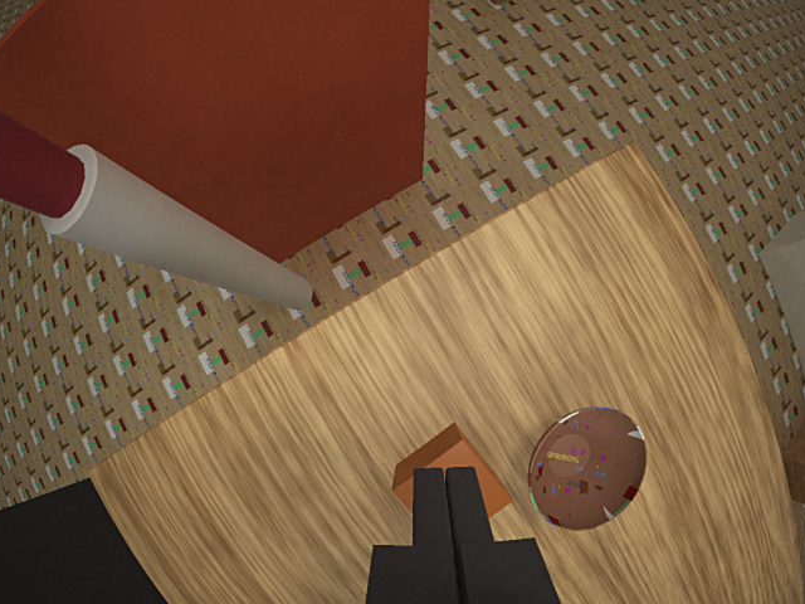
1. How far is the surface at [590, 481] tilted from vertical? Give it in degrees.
43°
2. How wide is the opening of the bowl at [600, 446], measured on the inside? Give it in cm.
8 cm
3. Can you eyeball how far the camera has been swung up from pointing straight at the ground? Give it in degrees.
6°
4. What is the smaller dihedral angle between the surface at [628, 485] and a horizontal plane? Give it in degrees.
72°
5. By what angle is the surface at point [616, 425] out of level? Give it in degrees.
62°
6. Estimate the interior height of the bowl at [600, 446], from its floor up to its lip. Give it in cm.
4 cm
